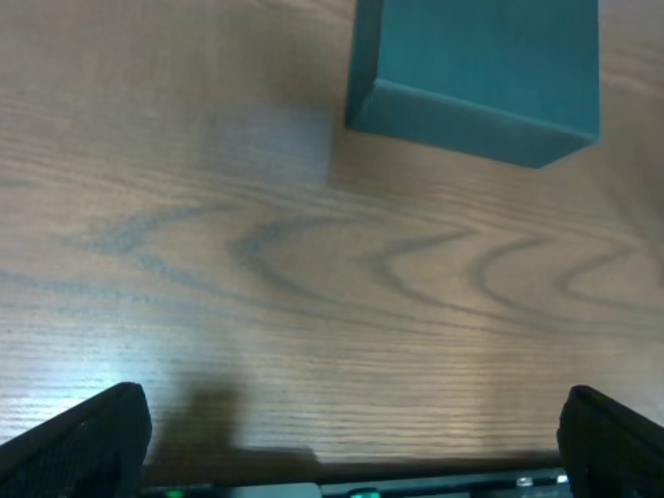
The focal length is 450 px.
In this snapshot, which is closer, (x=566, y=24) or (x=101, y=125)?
(x=101, y=125)

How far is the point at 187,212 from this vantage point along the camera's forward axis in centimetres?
35.1

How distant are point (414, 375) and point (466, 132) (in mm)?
213

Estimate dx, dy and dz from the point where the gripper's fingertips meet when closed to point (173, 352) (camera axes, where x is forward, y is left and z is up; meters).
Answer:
(0.240, 0.119, -0.042)

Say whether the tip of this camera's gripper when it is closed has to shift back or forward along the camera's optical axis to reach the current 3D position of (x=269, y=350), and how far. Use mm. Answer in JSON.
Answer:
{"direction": "forward", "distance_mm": 257}

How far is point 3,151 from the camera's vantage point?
32.5 centimetres

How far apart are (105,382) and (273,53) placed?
29.1 centimetres

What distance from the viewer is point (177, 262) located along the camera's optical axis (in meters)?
0.344

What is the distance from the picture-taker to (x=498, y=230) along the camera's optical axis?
42.1 centimetres

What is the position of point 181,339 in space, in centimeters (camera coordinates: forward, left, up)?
(33.7, 11.1, -6.7)

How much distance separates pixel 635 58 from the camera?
19.71 inches

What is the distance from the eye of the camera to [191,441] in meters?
0.330

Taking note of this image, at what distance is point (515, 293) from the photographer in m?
0.417

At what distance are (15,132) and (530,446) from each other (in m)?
0.490

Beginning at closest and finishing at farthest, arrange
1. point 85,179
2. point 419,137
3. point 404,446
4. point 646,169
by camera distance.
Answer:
point 85,179 → point 404,446 → point 419,137 → point 646,169

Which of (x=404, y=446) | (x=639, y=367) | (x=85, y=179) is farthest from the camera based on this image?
(x=639, y=367)

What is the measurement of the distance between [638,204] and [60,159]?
1.804 ft

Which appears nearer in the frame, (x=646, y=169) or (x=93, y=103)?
(x=93, y=103)

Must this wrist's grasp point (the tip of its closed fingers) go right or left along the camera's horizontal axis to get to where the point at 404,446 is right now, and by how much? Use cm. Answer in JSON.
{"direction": "right", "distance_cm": 5.7}

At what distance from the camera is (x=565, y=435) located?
0.092 meters

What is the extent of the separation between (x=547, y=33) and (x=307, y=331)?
315mm

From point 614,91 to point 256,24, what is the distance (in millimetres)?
394

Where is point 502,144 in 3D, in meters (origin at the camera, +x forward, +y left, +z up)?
(0.397, -0.154, 0.094)

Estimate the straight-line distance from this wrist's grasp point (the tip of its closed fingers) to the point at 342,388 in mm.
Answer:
279

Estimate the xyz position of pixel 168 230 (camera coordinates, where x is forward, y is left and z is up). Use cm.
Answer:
(34.5, 12.4, 1.4)

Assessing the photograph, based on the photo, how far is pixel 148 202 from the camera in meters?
0.345
